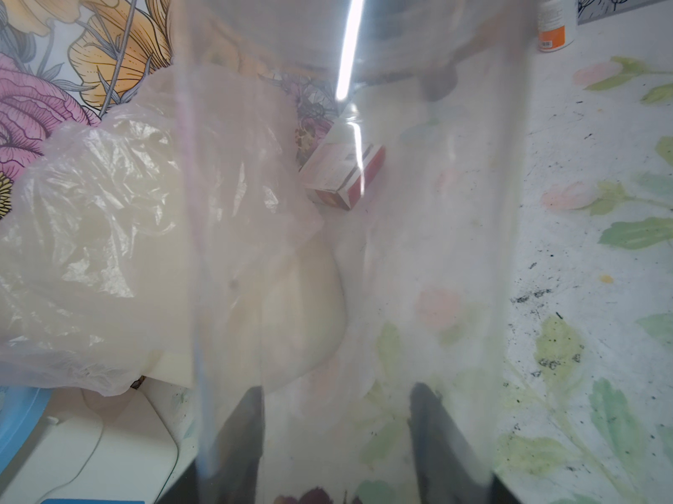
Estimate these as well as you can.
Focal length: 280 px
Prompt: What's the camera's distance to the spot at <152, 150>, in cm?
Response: 13.8 cm, roughly.

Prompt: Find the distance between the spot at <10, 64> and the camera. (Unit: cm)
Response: Approximately 36.6 cm.

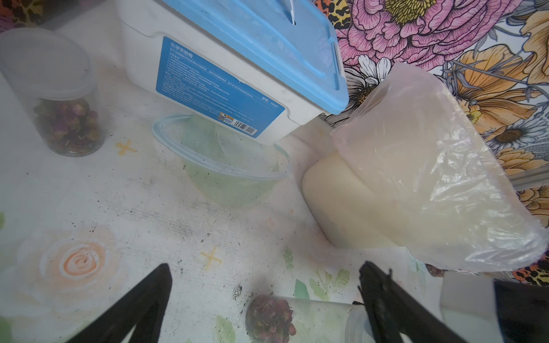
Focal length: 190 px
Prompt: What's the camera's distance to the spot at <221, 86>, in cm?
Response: 27.7 cm, roughly.

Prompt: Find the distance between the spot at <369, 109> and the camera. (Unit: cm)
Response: Approximately 28.2 cm.

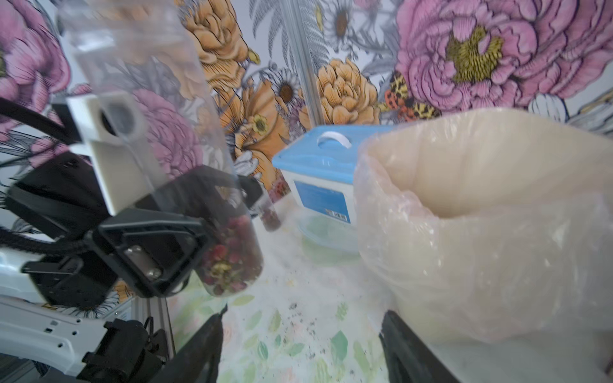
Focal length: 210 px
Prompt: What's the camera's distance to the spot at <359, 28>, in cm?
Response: 55.3 cm, roughly.

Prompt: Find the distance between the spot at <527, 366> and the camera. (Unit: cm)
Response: Approximately 28.9 cm.

